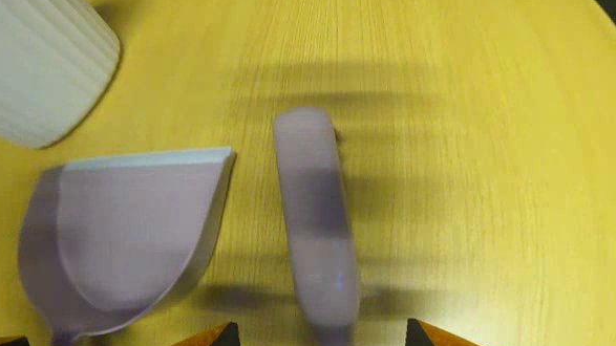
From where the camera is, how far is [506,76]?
219 millimetres

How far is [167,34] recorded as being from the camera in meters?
0.293

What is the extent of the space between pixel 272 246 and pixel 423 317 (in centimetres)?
10.4

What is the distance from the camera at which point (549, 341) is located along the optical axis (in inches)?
5.80

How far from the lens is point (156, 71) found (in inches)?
10.76

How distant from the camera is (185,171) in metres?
0.228

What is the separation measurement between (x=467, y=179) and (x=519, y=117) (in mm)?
74

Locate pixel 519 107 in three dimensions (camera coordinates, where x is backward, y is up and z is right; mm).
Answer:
(-208, 60, 155)

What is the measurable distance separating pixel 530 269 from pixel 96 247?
31.0cm

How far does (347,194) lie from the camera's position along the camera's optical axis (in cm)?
20.4

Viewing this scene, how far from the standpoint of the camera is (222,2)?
29.8 centimetres

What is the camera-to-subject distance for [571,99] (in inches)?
8.06

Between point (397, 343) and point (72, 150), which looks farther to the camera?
point (72, 150)

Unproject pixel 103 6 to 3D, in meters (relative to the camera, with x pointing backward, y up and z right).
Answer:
(-0.361, 0.284, -0.294)

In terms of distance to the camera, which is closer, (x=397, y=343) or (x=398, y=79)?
(x=397, y=343)

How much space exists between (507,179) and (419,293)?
0.333 feet

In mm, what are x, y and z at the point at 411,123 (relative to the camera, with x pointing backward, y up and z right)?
(-216, 39, 69)

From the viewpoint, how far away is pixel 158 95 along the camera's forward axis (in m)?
0.261

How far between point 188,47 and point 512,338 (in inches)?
14.30

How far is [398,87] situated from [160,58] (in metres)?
0.217
